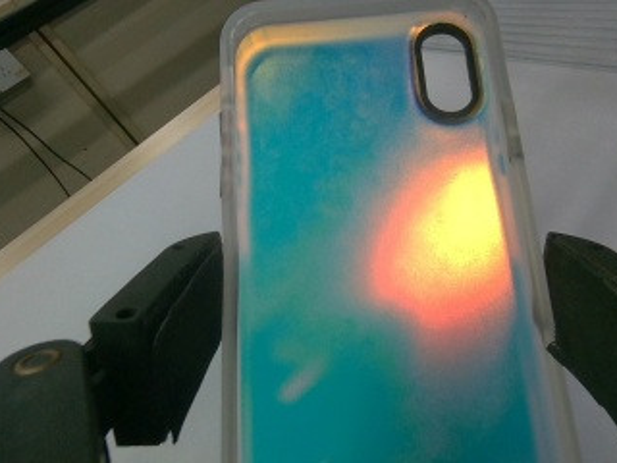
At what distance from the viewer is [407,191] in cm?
8.9

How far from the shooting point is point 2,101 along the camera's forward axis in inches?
46.09

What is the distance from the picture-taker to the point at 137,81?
1.373 m

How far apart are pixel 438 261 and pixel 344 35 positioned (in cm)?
5.9

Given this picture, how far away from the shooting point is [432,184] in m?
0.089

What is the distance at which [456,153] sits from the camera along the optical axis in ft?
0.297

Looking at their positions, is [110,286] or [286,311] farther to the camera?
[110,286]

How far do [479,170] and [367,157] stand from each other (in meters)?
0.025

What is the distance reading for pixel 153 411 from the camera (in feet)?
0.228

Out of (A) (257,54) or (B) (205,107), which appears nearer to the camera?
(A) (257,54)

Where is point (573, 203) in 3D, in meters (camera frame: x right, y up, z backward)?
(0.117, 0.012, -0.174)

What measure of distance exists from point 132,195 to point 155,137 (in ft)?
0.418

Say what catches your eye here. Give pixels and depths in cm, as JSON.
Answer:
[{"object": "phone case", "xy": [367, 253], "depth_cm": 8.7}]

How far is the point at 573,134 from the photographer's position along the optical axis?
199mm

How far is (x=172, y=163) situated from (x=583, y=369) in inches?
12.65

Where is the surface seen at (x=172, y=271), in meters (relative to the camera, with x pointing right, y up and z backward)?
(-0.025, -0.007, -0.079)

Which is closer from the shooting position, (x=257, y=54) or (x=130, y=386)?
(x=130, y=386)

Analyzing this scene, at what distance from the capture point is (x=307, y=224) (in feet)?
0.294
